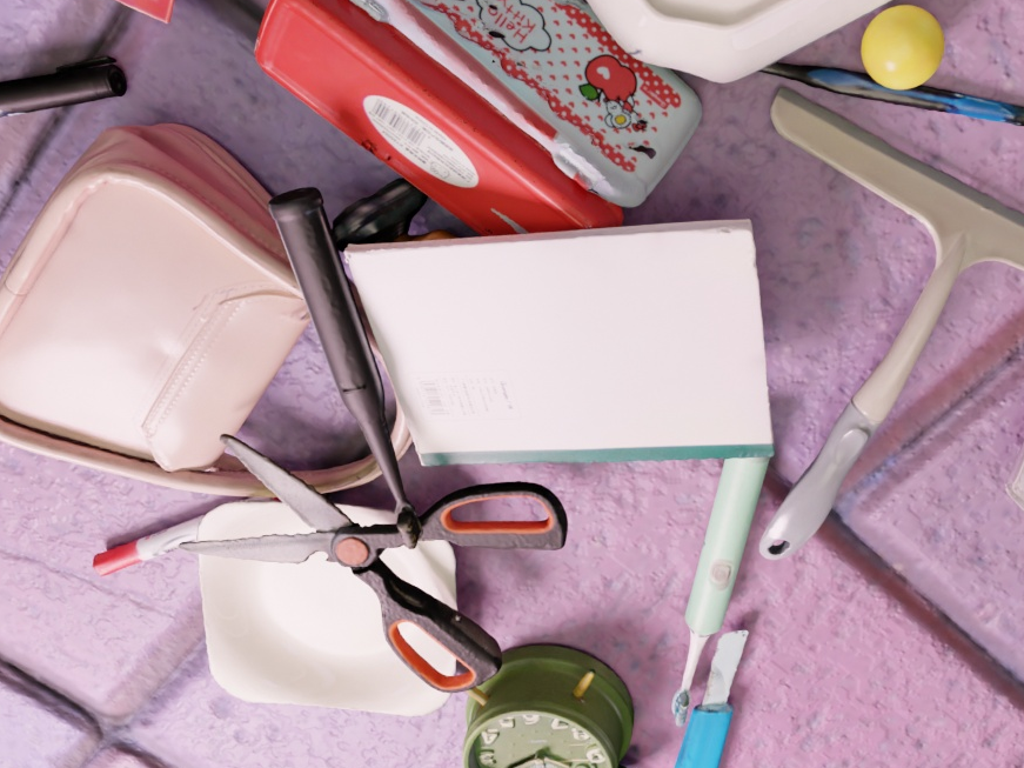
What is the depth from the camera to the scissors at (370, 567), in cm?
64.8
